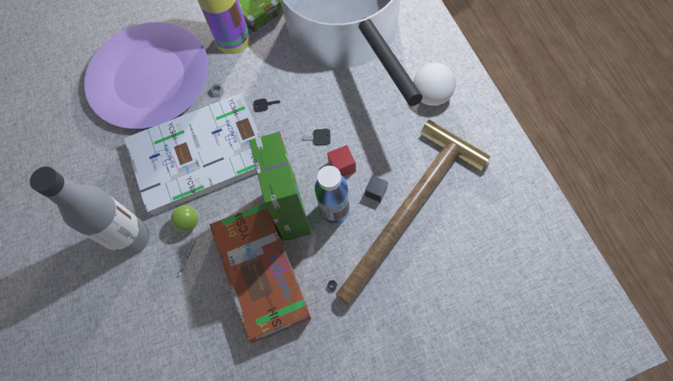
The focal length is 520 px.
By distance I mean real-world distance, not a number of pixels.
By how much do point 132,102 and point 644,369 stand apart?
0.862 meters

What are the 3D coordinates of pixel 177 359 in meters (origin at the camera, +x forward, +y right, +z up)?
(0.728, -0.221, -0.234)

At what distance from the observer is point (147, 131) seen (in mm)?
839

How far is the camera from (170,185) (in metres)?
0.802

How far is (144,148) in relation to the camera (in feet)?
2.719

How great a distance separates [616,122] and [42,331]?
1.784m

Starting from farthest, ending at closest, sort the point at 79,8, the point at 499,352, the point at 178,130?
the point at 79,8
the point at 178,130
the point at 499,352

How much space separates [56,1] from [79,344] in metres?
0.635

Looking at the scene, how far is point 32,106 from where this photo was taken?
35.21 inches

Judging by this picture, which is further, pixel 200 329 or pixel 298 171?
pixel 298 171

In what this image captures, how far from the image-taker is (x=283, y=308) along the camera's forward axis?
0.710 meters

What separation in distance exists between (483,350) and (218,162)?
47.3cm

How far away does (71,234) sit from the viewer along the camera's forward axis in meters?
0.804

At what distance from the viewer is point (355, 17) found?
92.2 centimetres

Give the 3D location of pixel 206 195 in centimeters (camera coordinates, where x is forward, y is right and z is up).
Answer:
(81.6, -20.2, -0.8)

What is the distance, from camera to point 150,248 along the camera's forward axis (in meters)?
0.789

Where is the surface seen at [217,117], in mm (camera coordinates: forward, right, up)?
(842, -190, 117)

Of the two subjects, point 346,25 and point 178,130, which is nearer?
point 346,25

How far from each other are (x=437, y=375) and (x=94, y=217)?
0.489 meters

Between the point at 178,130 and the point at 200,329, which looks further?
the point at 178,130

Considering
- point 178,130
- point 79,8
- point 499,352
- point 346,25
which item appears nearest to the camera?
point 499,352

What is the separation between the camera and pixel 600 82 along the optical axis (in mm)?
1857

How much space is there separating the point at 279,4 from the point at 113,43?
0.298 m
